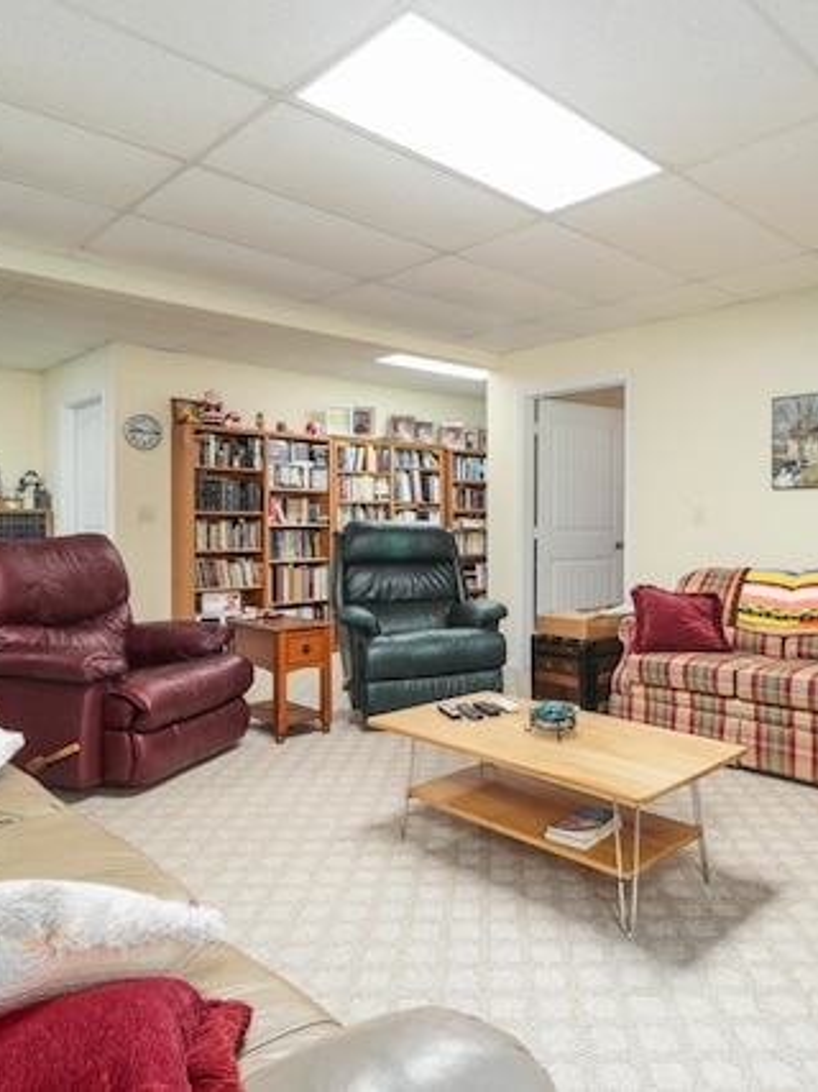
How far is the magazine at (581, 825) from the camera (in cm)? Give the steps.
Opposite edges: (551, 842), (613, 808)
Physical span ≈ 20.1 cm
Span in pixels = sqrt((613 - 551)^2 + (842 - 808)^2) = 71 px
Focal length ≈ 760 px
Depth = focal length * physical span / span in pixels = 760 * 20.1 / 71 = 215.2 cm
